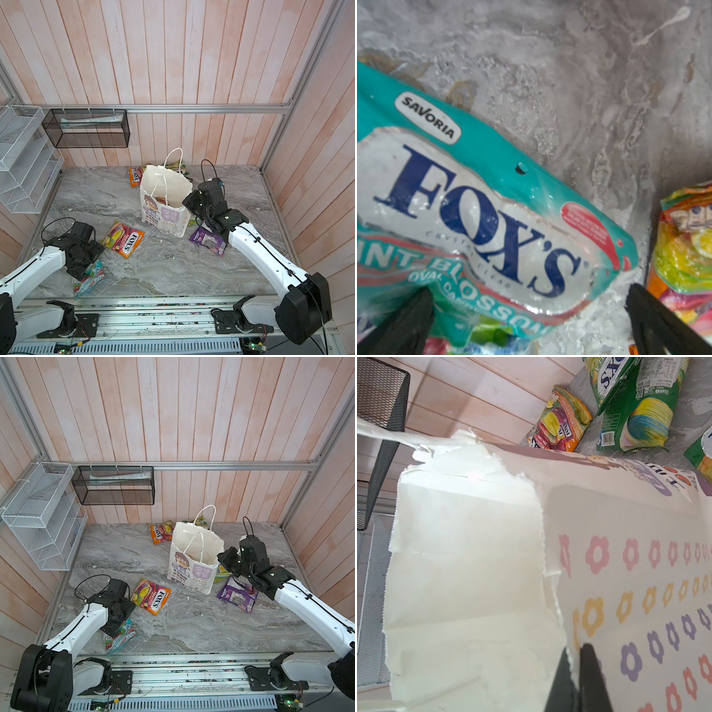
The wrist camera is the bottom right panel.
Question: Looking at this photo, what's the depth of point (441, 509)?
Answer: 21.1 centimeters

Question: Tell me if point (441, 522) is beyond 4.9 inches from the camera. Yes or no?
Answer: yes

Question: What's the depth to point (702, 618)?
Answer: 14.7 centimeters

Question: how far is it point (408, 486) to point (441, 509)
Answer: 2.5 centimeters

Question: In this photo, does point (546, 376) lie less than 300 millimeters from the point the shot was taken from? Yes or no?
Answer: no

